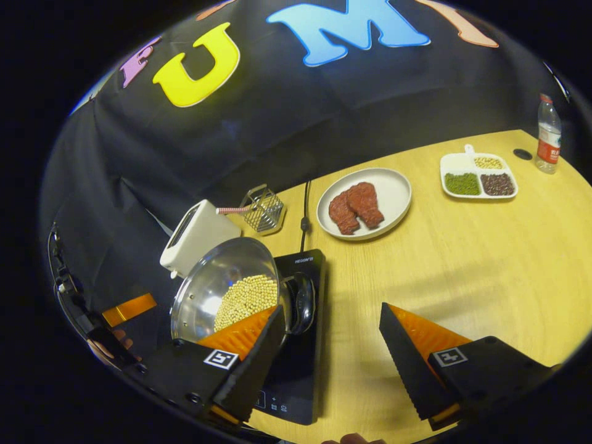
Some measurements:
Camera distance of the cooktop at column 300, row 375, in cm? Use a full sentence.
In this image, the depth of the cooktop at column 300, row 375 is roughly 17.3cm.

Does the photo show a divided dish?
Yes

depth from camera for pixel column 256, row 101
(Unit: cm) Use a full sentence.
Pixel column 256, row 101 lies at roughly 44.7cm from the camera.

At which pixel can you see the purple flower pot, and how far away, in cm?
I can't answer that: there isn't a purple flower pot in the photo.

Locate the wooden table with one point.
column 490, row 264

At which pixel can you see a pot, and how far away, in cm?
column 217, row 280, 32.3cm

Estimate the camera's range to pixel column 176, row 170. (Unit: cm) Use a full sentence.
The depth of pixel column 176, row 170 is 64.0cm.

